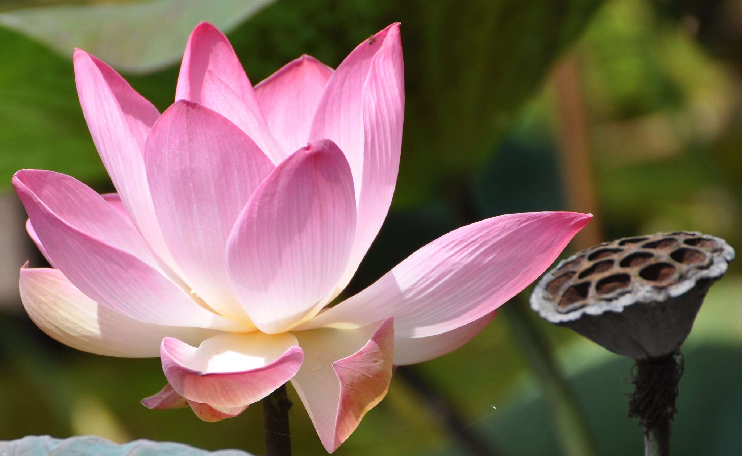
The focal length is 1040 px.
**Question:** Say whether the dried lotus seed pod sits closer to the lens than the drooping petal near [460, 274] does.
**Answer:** Yes

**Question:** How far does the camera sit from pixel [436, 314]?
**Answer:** The image puts pixel [436, 314] at a depth of 414mm.

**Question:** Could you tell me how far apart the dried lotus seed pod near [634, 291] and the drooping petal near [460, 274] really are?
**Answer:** Straight-line distance, the dried lotus seed pod near [634, 291] to the drooping petal near [460, 274]: 82mm.

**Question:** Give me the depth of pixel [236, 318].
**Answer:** Pixel [236, 318] appears at a camera distance of 419mm.

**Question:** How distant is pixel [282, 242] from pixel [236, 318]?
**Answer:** Between pixel [236, 318] and pixel [282, 242], the distance is 46mm.

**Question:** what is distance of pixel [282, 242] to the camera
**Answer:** From the lens, pixel [282, 242] is about 392mm away.

